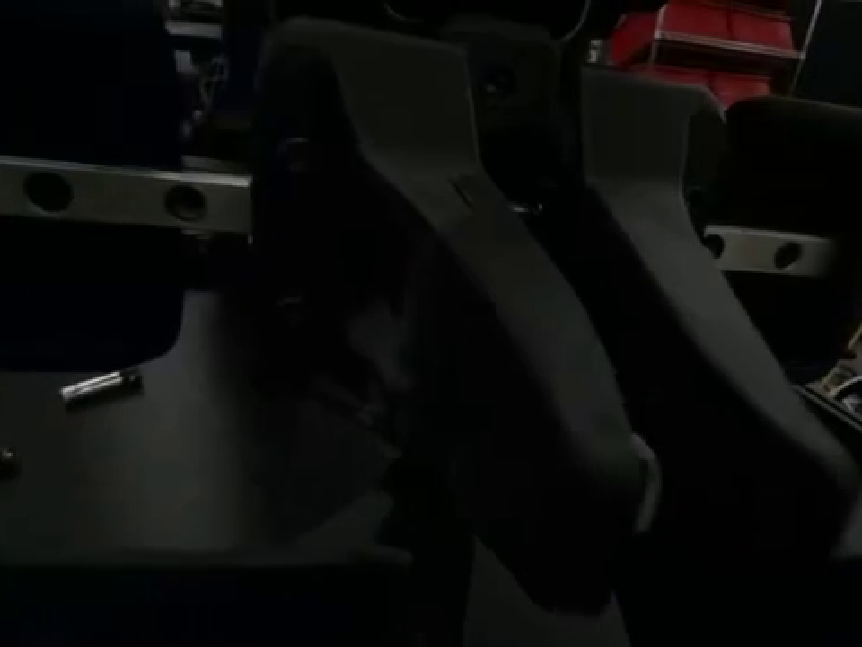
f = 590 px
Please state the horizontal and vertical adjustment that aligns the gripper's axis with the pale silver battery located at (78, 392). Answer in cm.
left by 24.2 cm; down by 10.0 cm

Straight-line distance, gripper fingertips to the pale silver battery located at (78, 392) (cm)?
~33.5 cm

